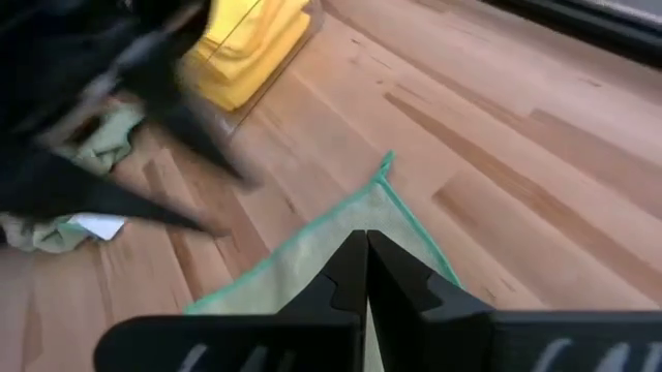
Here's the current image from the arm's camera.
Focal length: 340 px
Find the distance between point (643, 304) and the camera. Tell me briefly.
19.6 cm or so.
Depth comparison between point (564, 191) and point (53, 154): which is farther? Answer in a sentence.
Point (564, 191) is more distant.
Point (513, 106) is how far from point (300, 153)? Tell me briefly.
Roughly 20.0 cm in a straight line.
